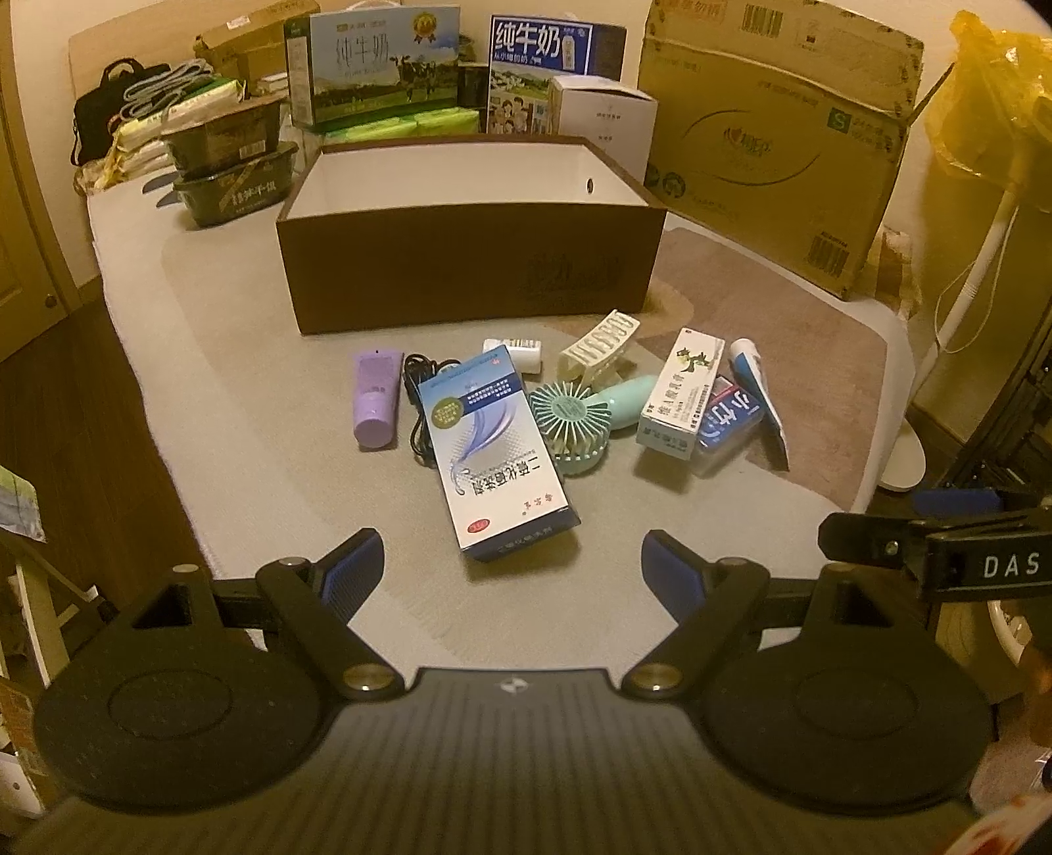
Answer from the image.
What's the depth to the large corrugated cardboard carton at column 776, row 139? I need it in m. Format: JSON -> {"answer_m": 0.512}
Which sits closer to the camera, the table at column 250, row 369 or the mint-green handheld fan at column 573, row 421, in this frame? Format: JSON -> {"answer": "mint-green handheld fan"}
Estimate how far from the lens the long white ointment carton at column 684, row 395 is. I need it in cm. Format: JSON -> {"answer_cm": 32.4}
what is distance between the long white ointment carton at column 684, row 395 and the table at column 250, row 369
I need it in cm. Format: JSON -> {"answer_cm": 36.3}
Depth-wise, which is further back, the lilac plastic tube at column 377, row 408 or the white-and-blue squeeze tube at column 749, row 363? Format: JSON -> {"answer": "white-and-blue squeeze tube"}
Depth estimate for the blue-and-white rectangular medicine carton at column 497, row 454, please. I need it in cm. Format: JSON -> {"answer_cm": 28.0}
